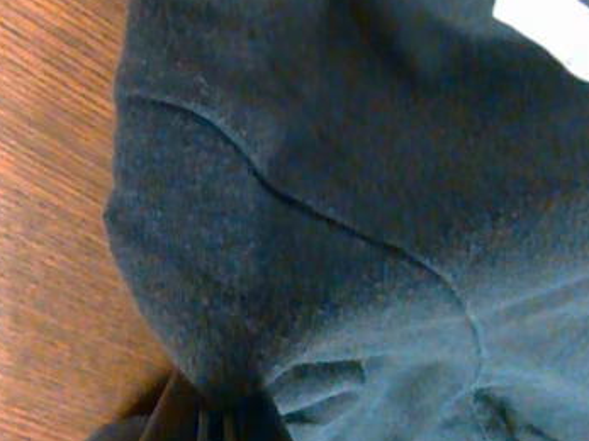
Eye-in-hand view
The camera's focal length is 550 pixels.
the spot at pixel (29,12) vs the spot at pixel (260,226) farther	the spot at pixel (260,226)
camera range to the spot at pixel (560,355)	9 inches
nearer the camera, the spot at pixel (370,404) or the spot at pixel (128,234)	the spot at pixel (128,234)
the spot at pixel (326,129) distance from viewpoint	7 inches
